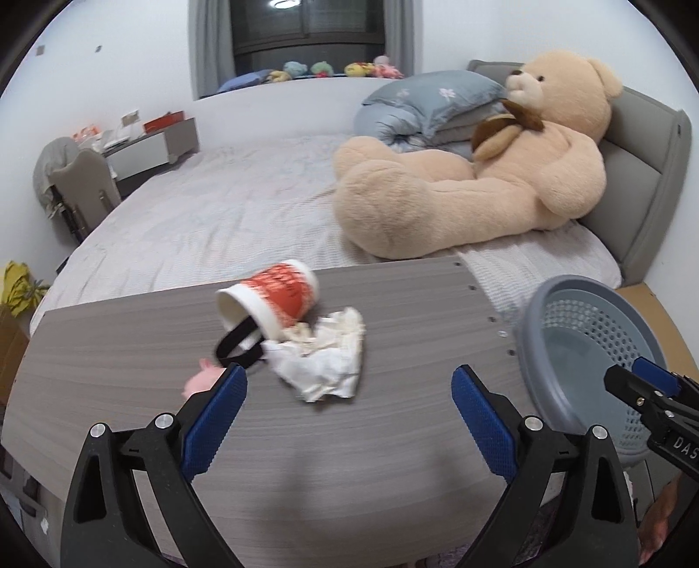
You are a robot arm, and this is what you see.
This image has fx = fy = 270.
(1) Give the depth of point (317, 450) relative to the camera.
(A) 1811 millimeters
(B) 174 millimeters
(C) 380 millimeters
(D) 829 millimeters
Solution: B
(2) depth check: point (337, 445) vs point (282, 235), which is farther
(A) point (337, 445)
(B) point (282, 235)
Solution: B
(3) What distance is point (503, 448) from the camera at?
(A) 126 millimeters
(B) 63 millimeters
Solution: B
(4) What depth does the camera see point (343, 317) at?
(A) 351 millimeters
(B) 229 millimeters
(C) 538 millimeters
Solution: B
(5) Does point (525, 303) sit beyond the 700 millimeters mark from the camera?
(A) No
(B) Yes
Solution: A
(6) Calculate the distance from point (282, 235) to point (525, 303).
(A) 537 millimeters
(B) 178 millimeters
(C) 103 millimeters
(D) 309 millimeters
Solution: A
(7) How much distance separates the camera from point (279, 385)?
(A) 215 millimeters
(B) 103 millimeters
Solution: A
